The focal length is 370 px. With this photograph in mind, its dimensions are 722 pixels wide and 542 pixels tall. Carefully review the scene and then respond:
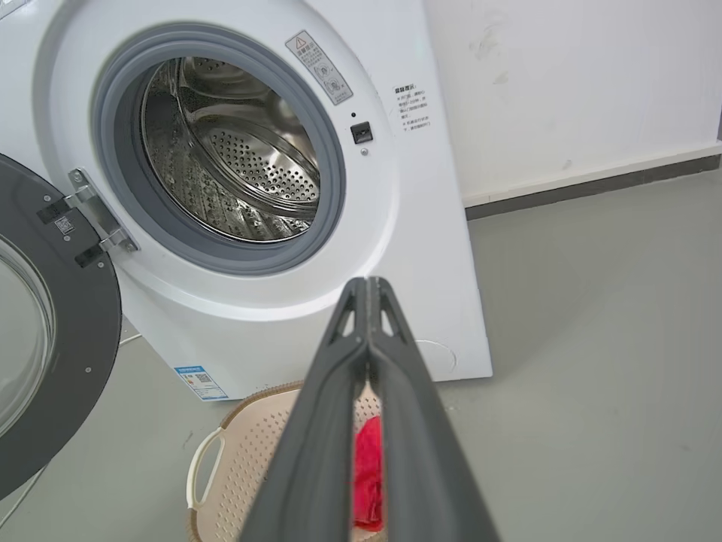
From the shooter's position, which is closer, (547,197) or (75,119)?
(75,119)

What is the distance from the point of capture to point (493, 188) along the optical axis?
1044mm

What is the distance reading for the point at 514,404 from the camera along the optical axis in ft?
2.062

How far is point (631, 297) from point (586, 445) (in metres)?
0.332

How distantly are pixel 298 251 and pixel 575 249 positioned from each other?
680mm

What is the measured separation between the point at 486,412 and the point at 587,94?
30.91 inches

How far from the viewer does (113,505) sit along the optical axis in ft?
2.338

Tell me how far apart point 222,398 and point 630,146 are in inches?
45.53

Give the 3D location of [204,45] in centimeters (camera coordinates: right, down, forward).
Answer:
(-16.9, -24.3, 39.6)

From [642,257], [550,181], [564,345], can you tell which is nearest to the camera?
[564,345]

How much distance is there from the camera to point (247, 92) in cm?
78.9

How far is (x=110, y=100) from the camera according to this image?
45.4 centimetres

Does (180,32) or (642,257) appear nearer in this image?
(180,32)

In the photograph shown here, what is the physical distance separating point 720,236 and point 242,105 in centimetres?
106.1

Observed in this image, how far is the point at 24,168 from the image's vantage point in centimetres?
46.5

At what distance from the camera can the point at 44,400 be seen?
483 millimetres

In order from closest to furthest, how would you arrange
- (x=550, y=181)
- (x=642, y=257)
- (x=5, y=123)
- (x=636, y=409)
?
(x=5, y=123), (x=636, y=409), (x=642, y=257), (x=550, y=181)

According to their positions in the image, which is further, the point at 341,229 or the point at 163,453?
the point at 163,453

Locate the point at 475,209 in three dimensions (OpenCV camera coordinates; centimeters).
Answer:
(32.7, -17.8, 107.7)

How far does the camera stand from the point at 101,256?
54.4 cm

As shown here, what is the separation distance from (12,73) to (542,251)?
1.004 meters

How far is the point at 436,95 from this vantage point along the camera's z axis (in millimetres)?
386

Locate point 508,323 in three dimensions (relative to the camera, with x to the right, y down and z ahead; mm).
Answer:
(301, 107, 771)
